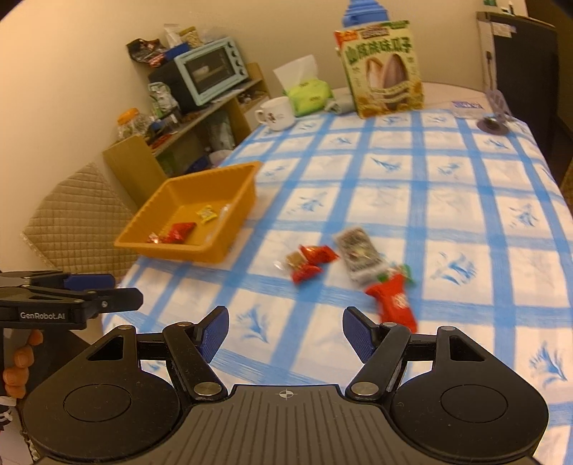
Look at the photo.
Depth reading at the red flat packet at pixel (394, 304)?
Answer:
about 10 in
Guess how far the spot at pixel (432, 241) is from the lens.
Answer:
about 12 in
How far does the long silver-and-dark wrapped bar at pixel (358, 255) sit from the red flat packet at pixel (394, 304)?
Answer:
about 3 in
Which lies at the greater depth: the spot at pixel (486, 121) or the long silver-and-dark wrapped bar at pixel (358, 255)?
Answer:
the spot at pixel (486, 121)
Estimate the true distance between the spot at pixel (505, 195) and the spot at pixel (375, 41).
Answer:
about 18 in
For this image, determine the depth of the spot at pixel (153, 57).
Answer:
about 40 in
